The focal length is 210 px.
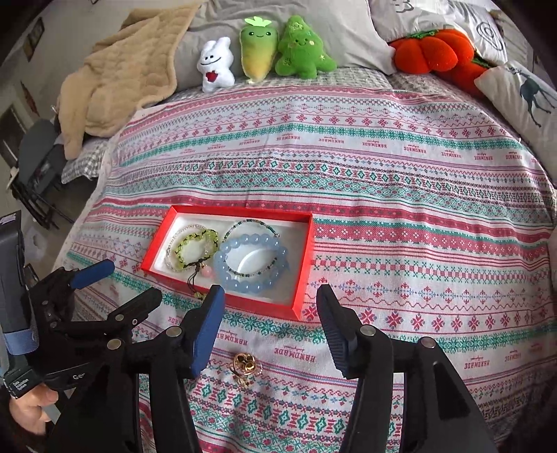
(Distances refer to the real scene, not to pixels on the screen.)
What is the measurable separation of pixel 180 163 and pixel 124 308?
304mm

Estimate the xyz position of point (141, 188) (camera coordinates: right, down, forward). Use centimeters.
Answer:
(-26.9, -9.6, 37.4)

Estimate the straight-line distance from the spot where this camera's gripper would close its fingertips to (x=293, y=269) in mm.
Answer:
69

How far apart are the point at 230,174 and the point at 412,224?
0.264 m

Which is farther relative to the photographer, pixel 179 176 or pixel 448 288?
pixel 179 176

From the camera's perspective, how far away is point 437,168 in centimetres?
24.9

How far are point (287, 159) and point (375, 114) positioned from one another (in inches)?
7.41

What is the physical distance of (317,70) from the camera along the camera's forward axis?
466mm

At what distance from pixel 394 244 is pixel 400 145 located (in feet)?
0.599

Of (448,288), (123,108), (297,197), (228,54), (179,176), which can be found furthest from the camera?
(123,108)

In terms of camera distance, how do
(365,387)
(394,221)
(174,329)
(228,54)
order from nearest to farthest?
(365,387) → (174,329) → (394,221) → (228,54)

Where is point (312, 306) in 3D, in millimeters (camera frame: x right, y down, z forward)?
(41, 73, 209)

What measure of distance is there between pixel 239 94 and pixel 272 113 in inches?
4.81

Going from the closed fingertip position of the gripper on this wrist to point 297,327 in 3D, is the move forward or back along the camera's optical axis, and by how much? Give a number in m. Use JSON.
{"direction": "forward", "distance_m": 0.069}

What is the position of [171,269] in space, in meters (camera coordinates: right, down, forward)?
(-0.118, 0.039, 0.228)

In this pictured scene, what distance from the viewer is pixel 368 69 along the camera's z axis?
48.6 centimetres

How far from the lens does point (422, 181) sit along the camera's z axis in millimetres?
249

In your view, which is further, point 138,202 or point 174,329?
point 138,202

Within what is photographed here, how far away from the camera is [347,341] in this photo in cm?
7.2

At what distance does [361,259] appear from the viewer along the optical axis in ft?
0.725

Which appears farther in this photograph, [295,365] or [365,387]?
[295,365]

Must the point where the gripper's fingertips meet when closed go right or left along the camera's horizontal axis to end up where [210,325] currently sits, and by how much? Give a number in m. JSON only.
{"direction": "left", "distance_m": 0.029}

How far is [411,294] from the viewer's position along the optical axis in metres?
0.181

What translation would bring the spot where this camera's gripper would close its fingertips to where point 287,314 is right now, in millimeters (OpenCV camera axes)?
(12, 34, 53)

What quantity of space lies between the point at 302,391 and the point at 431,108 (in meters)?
0.478

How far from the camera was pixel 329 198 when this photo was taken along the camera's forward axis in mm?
260

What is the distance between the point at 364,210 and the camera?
0.792 feet
